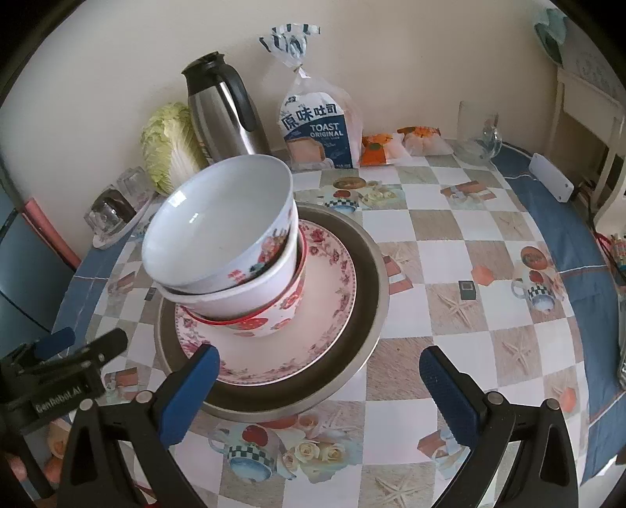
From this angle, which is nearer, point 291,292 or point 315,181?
point 291,292

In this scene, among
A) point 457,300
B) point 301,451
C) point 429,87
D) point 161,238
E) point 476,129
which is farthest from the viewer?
point 429,87

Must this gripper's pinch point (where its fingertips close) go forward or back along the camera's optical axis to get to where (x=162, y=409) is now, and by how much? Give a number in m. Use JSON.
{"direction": "back", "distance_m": 0.072}

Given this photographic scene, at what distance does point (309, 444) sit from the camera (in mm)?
177

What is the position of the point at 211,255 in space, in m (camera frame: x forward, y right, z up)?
(0.155, -0.073, 0.014)

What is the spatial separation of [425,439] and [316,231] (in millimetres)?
228

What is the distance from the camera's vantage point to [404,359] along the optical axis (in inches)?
8.18

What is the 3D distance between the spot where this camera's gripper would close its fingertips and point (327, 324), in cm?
7.8

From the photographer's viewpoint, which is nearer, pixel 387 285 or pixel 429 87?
pixel 387 285

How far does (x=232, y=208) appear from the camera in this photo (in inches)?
6.83

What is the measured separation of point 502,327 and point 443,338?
0.244 feet

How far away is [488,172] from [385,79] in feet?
0.91

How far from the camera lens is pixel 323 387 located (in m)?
0.15

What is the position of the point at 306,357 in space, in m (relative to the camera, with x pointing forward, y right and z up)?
(0.182, -0.008, -0.064)

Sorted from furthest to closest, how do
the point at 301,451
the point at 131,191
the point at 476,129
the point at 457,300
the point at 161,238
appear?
the point at 131,191, the point at 476,129, the point at 457,300, the point at 301,451, the point at 161,238

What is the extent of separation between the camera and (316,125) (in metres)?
0.33

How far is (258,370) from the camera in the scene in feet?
0.61

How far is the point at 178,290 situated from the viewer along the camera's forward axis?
0.392ft

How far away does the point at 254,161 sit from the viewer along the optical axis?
0.16 meters

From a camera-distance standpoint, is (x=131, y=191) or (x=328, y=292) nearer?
(x=328, y=292)

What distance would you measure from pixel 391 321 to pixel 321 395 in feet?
0.38

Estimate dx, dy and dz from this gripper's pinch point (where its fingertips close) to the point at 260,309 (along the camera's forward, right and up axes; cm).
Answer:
(2.2, -3.8, 1.5)

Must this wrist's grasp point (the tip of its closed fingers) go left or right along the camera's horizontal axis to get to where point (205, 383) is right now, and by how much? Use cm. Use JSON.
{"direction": "left", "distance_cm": 4.8}

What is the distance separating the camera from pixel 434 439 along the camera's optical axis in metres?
0.15

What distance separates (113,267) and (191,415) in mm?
521

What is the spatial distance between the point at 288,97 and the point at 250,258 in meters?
0.35

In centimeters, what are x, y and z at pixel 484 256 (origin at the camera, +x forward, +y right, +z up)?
(24.8, 20.9, 2.4)
